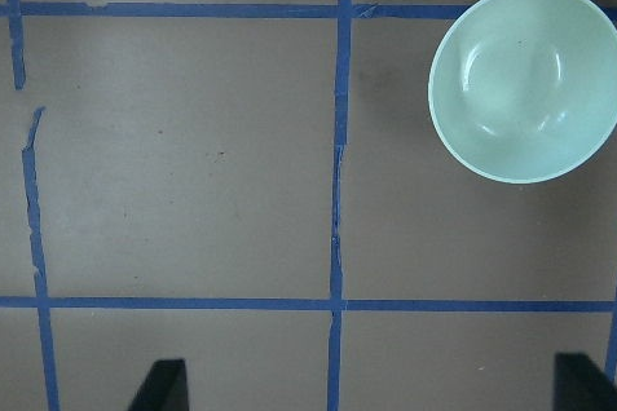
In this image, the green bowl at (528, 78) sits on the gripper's right.
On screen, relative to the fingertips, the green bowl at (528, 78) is higher.
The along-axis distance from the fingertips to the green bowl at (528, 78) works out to 30.7 centimetres.
